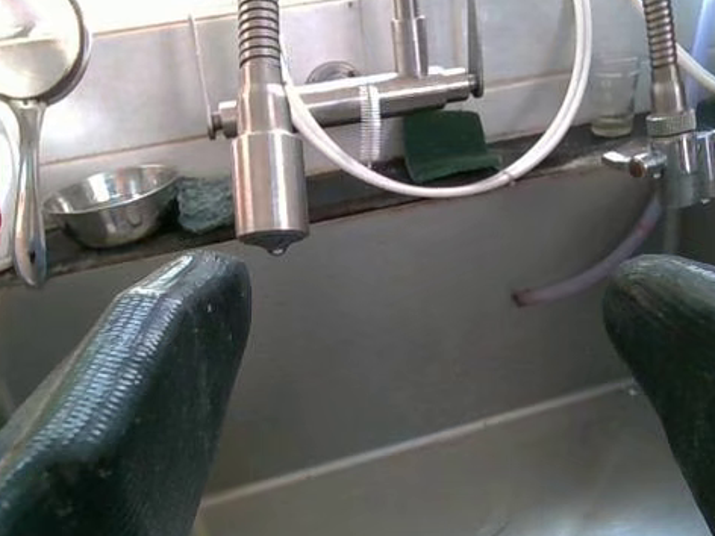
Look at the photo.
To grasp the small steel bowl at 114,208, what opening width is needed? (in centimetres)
7.2
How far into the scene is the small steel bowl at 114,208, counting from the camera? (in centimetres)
37.0
